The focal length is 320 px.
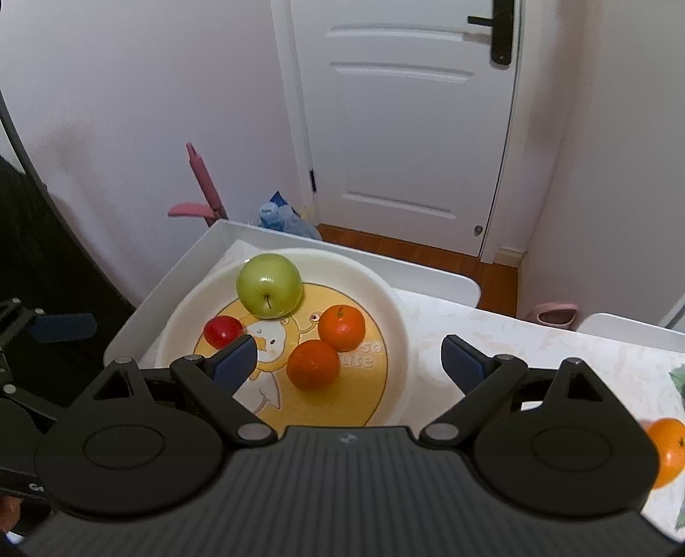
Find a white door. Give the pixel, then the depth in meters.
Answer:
[410, 128], 1.024 meters

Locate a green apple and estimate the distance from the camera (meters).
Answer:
(269, 284), 0.240 meters

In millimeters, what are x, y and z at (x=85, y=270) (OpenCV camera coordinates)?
(-482, 7, 440)

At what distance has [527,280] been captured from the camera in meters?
1.078

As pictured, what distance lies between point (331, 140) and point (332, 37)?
41.4 cm

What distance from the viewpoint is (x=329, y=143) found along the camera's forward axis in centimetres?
119.6

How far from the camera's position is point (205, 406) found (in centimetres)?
6.4

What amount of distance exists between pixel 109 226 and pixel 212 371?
2.369 ft

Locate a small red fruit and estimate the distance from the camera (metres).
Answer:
(223, 331), 0.234 metres

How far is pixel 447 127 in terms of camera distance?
3.177 feet

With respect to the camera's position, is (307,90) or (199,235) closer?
(199,235)

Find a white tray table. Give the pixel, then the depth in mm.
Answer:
(428, 274), 259 mm

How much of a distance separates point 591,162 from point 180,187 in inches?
42.09

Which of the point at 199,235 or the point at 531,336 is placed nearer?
the point at 531,336

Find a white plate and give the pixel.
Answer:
(385, 291)

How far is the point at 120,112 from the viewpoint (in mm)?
521

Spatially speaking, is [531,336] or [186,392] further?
[531,336]

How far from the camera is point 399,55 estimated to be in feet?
2.776

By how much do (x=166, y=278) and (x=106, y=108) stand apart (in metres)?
0.547

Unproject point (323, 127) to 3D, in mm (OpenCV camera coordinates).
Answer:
(-93, -535, 1150)

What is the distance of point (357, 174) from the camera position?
1254 millimetres

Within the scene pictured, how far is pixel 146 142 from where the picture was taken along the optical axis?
62.1 centimetres
